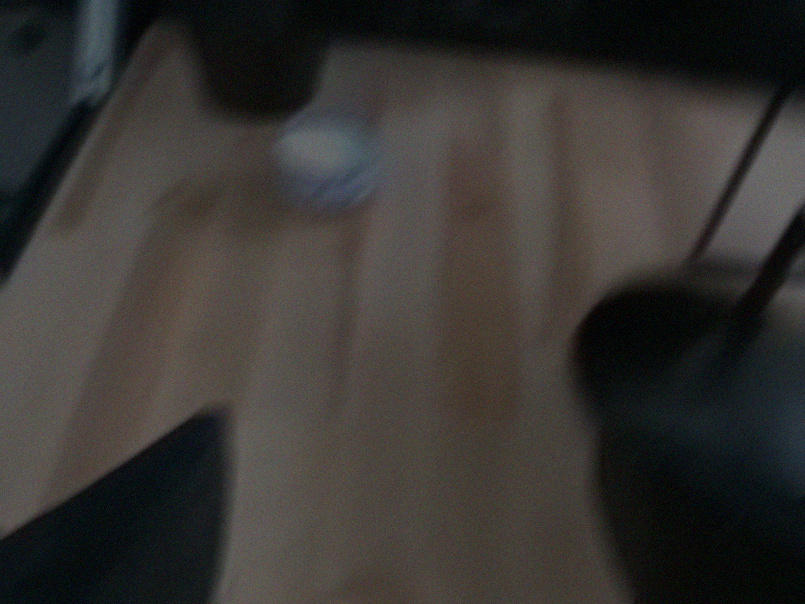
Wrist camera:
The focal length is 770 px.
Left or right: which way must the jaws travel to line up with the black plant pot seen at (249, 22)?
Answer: left
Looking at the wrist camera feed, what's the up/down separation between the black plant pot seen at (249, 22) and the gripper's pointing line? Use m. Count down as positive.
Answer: -0.064
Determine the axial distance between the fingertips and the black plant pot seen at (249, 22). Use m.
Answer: 0.383
